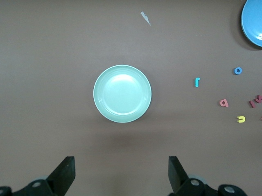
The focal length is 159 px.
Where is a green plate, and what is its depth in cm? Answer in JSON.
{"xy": [122, 93], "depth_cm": 55.6}
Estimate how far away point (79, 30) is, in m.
0.54
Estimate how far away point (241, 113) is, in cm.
57.1
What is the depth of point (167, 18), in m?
0.53
